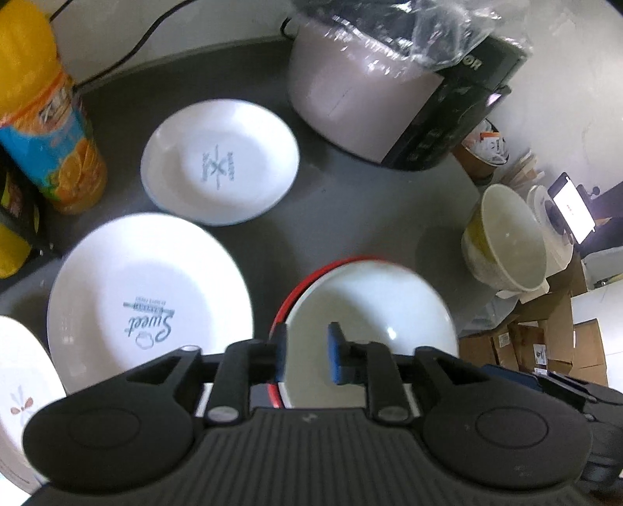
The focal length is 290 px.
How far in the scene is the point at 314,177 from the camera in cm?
35.7

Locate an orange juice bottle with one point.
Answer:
(42,117)

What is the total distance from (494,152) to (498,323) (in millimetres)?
493

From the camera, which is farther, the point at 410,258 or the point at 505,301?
the point at 505,301

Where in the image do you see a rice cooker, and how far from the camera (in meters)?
(374, 85), 0.254 meters

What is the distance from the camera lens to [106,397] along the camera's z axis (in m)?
0.054

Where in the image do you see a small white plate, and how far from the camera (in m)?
[220, 161], 0.324 m

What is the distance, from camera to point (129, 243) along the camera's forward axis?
0.248 meters

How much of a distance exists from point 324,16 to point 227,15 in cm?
22.0

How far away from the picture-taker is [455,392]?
0.063 m

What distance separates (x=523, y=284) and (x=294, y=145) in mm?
353

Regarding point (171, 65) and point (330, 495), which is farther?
point (171, 65)

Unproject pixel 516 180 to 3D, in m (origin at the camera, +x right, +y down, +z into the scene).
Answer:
(0.629, -0.225, 0.713)

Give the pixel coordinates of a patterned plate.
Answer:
[22, 394]

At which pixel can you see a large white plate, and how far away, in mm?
(147,304), 252 mm

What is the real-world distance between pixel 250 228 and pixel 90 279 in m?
0.184

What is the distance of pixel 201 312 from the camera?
0.262 m

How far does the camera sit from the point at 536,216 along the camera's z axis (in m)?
0.494

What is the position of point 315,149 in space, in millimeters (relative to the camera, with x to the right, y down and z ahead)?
(6, -138, 373)

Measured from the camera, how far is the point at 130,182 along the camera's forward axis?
0.958 feet

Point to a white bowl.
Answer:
(374, 312)

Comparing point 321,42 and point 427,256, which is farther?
point 427,256

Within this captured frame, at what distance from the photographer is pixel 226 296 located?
0.847ft
